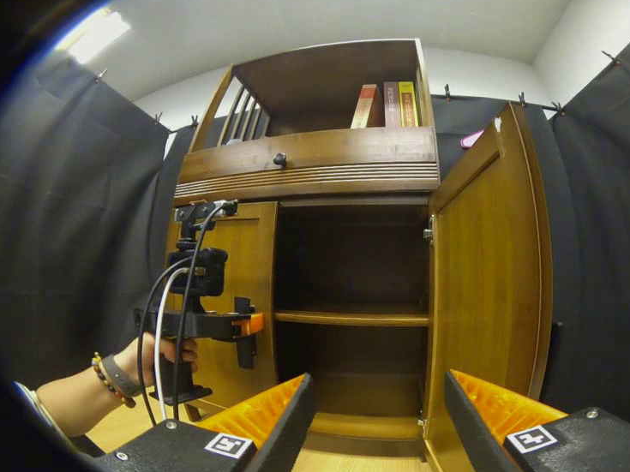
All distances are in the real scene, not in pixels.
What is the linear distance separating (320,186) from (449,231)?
24.2 cm

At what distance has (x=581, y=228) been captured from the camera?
2.184 ft

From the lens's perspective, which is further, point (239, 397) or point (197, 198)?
point (197, 198)

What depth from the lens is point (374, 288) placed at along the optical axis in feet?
2.437

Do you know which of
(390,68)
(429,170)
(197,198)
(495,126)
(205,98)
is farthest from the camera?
(205,98)

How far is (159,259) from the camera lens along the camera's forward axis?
1.201 m

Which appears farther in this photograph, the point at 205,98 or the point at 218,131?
the point at 205,98

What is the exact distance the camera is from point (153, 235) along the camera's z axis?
124.3cm

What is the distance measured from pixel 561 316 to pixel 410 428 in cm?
75.8

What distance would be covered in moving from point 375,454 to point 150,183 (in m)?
1.579

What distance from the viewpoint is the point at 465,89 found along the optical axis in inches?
56.41

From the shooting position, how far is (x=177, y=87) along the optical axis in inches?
87.48

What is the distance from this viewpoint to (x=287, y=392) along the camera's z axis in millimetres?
120

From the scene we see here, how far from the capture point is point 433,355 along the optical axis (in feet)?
1.124

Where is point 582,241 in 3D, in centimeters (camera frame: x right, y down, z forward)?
(98.8, 1.0, 65.7)

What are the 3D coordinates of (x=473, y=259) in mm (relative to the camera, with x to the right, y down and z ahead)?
(152, 26, 230)

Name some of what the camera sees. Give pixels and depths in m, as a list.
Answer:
- shelf [351, 317]: 0.434 m
- shoe cabinet [333, 276]: 0.785 m

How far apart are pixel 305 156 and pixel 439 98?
89.4 centimetres
